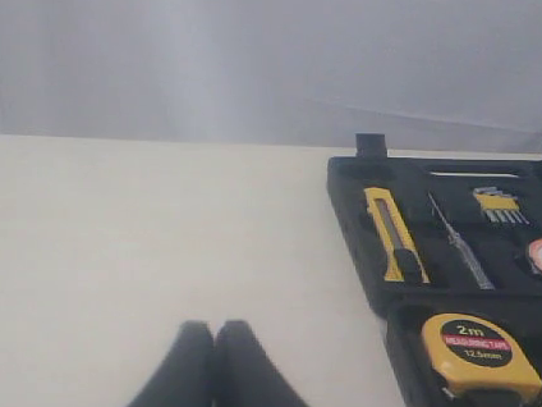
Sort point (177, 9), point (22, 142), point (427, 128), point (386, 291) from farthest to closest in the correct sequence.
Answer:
point (427, 128)
point (177, 9)
point (22, 142)
point (386, 291)

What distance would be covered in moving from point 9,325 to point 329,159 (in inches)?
13.45

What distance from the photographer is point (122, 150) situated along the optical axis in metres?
0.652

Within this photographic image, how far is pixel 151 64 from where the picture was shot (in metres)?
0.832

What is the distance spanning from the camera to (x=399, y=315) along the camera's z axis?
40.5 cm

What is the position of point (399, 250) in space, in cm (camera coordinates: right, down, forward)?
(9.5, 3.5, 47.9)

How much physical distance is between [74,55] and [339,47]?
35.5 cm

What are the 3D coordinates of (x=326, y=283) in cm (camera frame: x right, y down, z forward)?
(4.2, 6.0, 47.9)

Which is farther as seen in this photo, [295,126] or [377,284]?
[295,126]

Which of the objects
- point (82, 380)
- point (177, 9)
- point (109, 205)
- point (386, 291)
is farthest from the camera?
point (177, 9)

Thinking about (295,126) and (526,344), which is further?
(295,126)

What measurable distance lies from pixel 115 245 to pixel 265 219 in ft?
0.442

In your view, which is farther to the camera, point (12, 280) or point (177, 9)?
point (177, 9)

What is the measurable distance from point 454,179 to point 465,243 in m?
0.121

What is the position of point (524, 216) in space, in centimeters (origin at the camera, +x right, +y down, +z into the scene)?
(21.2, 1.1, 55.3)

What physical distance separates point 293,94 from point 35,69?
0.351m

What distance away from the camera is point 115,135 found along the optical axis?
2.858 feet

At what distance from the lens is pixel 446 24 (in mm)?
885

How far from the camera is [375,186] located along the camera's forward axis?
584 mm

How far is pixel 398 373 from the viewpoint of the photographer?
0.387 m

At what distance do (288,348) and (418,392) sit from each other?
0.293ft

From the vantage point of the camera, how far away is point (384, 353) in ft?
1.354

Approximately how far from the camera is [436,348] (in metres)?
0.372
